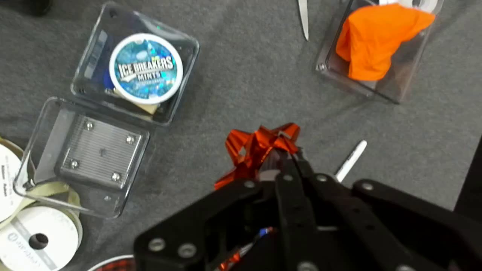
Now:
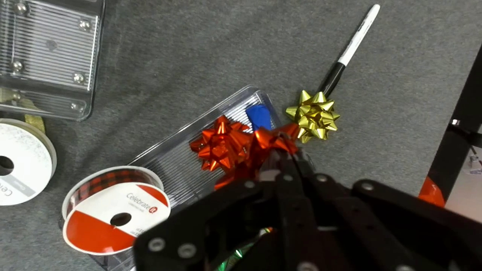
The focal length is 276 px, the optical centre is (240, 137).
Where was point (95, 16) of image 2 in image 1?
[139, 135]
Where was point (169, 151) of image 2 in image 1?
hidden
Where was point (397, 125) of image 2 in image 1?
hidden
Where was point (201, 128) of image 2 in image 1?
hidden
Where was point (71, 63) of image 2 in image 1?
[113, 165]
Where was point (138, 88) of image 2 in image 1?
[159, 189]
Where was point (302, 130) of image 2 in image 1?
hidden
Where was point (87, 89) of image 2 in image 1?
[120, 186]
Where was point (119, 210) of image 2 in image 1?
out of view
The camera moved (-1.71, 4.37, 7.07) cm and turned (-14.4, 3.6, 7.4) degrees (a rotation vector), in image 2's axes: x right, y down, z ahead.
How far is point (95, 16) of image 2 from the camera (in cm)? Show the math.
Same point in image 1: (139, 135)
Lens distortion: small
With the camera's turn undone = (139, 135) rotated by (14.4, -3.6, -7.4) degrees = (112, 78)
Disparity in y = 78 − 16 = 62 px
Pixels from centre = 78 − 137 = -59 px
Depth = (focal length × move down − pixels from centre × move ahead) ÷ disparity = (276 × 4.37 − (-59) × 7.07) ÷ 62 = (1206.12 − (-417.13)) ÷ 62 = 1623.25 ÷ 62 = 26.2 cm
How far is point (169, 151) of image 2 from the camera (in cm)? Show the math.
Same point in image 1: hidden, so can't triangulate
Depth ≈ 32.1 cm
